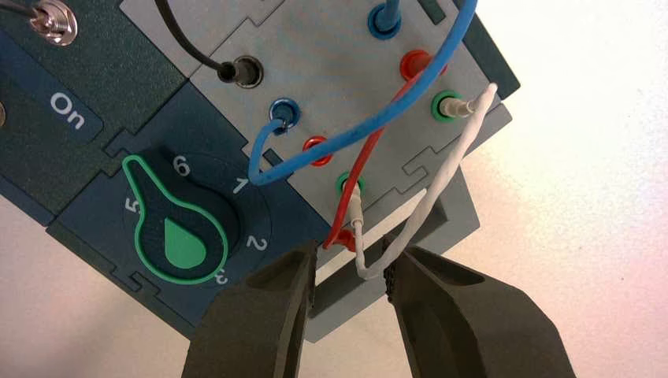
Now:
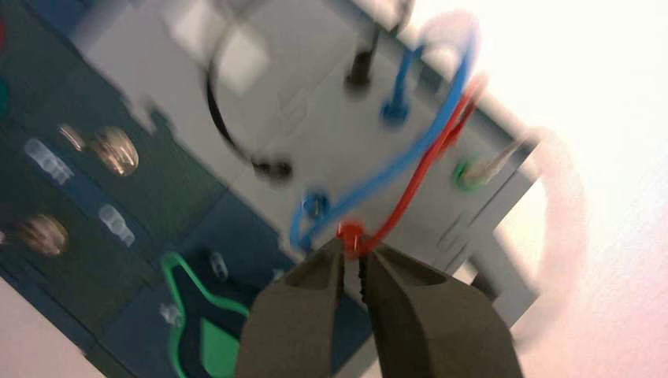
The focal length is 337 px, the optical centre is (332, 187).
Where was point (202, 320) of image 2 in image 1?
[161, 215]
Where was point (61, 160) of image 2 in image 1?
out of view
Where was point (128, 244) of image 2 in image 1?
[76, 126]
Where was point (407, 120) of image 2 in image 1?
[400, 29]
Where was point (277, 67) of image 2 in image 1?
out of view
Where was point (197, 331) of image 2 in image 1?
[156, 225]
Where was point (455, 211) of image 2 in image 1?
[428, 137]
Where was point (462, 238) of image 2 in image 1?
[428, 164]
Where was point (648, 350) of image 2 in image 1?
[557, 264]
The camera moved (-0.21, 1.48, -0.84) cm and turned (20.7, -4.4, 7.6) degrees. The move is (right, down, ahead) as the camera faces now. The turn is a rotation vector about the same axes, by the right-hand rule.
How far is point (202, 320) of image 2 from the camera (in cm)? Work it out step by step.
Match in image 1: (161, 215)
Lens distortion: small
With the camera's turn undone = (161, 215) rotated by (-20.7, 4.4, -7.6) degrees = (189, 367)
Shift in y = 367 − 320 = 47 px
Pixels from centre = 367 − 187 = 180 px
Depth = (focal length × move down − pixels from centre × move ahead) / shift = (337 × 1.48 − 180 × (-0.84)) / 47 = (498.76 − (-151.2)) / 47 = 649.96 / 47 = 13.8 cm
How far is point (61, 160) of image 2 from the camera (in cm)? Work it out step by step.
Match in image 1: out of view, so can't triangulate
Estimated depth ≈ 16.5 cm
